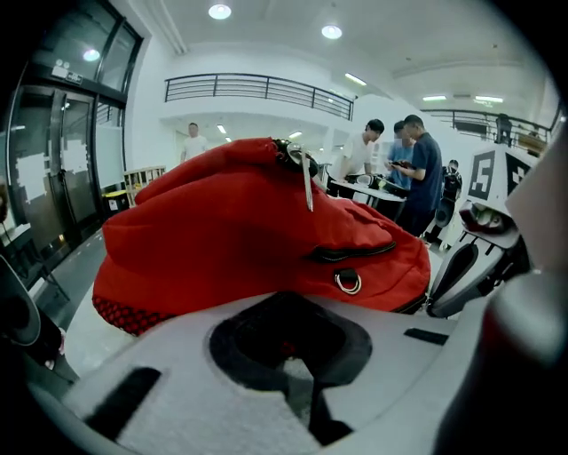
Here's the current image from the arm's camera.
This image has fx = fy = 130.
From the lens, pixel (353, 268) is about 13.5 centimetres away.
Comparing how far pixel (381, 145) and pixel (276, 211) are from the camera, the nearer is pixel (276, 211).
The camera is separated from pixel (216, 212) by 6.0 centimetres.
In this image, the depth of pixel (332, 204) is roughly 11.6 centimetres.
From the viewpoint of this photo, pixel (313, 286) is 10.1 centimetres away.
